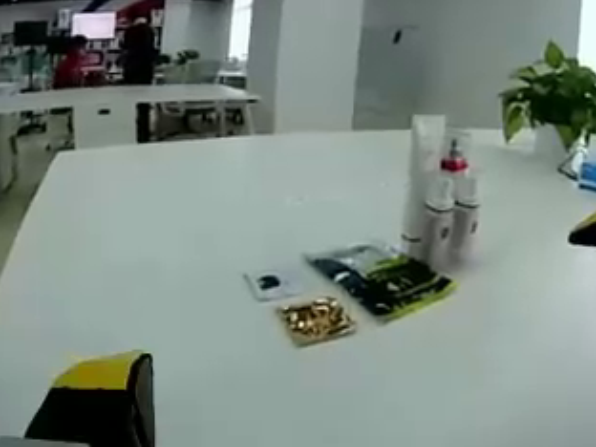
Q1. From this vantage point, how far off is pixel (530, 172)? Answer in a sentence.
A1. Pixel (530, 172) appears at a camera distance of 92.5 centimetres.

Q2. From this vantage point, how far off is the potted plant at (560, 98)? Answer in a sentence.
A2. The potted plant at (560, 98) appears at a camera distance of 91.8 centimetres.

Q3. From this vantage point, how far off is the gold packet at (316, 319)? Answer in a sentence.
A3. The gold packet at (316, 319) appears at a camera distance of 37.9 centimetres.

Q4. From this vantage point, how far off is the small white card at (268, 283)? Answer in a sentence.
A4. The small white card at (268, 283) appears at a camera distance of 44.0 centimetres.

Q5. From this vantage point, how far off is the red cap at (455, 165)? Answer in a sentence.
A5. The red cap at (455, 165) appears at a camera distance of 45.8 centimetres.

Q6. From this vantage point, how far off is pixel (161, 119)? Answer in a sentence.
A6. Pixel (161, 119) appears at a camera distance of 425.5 centimetres.

